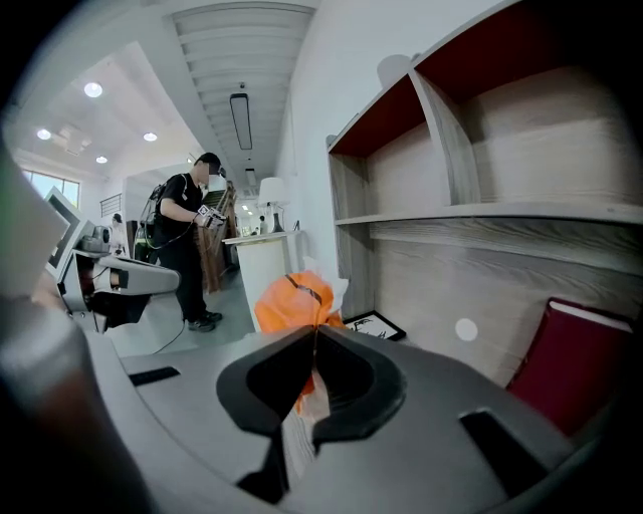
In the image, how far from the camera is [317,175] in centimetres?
84.1

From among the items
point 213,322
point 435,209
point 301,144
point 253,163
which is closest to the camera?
point 435,209

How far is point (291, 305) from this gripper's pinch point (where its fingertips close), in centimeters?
3.7

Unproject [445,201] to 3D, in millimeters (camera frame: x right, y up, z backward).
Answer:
(142, 60, -140)

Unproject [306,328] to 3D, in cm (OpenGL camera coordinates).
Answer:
(-1.0, -5.3, -10.0)

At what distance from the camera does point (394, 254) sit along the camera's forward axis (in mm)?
401

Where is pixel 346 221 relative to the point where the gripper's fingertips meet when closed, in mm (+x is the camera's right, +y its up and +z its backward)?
(69, 134, -265)

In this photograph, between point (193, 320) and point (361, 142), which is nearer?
point (361, 142)

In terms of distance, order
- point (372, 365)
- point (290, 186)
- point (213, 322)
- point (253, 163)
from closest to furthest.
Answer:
point (372, 365) → point (213, 322) → point (290, 186) → point (253, 163)

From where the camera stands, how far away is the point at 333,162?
15.77 inches

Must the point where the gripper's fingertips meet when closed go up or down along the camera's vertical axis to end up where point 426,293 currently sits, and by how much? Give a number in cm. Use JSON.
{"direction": "down", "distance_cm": 4.2}

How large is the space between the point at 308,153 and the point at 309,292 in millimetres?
1088

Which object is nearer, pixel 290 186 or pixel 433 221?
pixel 433 221

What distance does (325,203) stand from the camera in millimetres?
809

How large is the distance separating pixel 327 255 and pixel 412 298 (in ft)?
1.920

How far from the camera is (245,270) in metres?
0.899

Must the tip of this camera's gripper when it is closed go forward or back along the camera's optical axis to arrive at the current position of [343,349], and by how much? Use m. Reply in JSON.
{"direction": "back", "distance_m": 0.030}

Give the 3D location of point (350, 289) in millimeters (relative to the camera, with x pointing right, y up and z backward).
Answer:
(92, -115, -475)

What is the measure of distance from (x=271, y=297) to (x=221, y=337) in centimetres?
140.2

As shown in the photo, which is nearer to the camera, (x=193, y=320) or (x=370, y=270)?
(x=370, y=270)

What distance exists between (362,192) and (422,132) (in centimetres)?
23.5

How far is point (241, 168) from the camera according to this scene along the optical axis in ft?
10.770

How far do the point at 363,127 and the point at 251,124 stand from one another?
271.7 cm

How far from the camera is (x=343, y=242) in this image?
0.443 metres

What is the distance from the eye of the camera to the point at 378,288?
0.483 metres

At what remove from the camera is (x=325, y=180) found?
30.00 inches

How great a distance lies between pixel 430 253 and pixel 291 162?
1.631 metres
